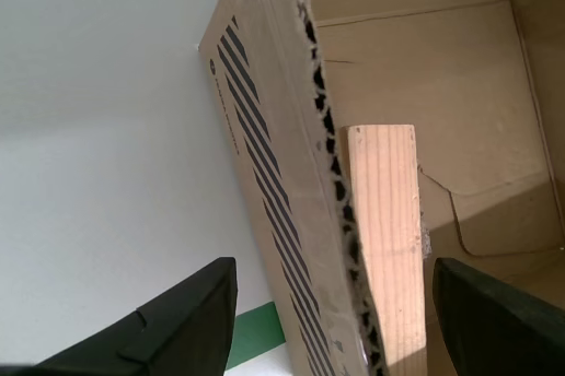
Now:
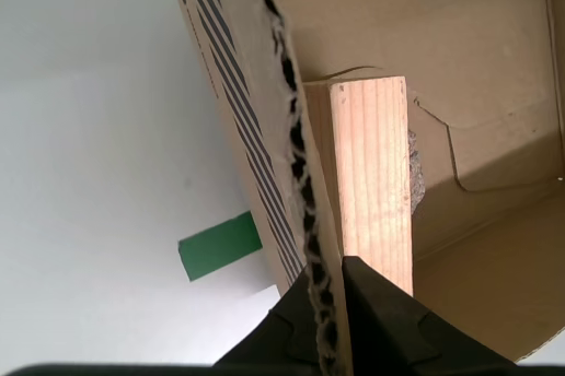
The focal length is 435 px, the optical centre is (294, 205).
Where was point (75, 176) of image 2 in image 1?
[109, 226]
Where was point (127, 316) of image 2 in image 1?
hidden
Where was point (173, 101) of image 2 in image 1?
[201, 162]
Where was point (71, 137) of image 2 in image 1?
[110, 190]
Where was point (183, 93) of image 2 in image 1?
[210, 156]
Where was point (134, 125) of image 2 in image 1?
[165, 182]
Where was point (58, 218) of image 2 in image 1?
[90, 264]
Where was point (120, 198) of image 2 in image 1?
[148, 248]
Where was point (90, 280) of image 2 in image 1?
hidden
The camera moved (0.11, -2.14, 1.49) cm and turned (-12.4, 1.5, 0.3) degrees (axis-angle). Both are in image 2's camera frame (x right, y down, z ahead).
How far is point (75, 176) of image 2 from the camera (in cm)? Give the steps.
In image 1: (109, 226)
Lens distortion: small
Without the rotation = (109, 226) rotated by (12.4, -1.5, -0.3) degrees = (93, 132)
Parallax in y = 132 − 176 = -44 px
Pixels from centre = 132 − 205 = -73 px
Depth = (focal length × move down − pixels from centre × move ahead) / parallax = (435 × (-2.14) − (-73) × 1.49) / (-44) = (-930.9 − (-108.77)) / (-44) = -822.13 / (-44) = 18.7 cm
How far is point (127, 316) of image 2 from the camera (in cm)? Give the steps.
In image 1: hidden, so can't triangulate
Depth by eye ≈ 20.7 cm
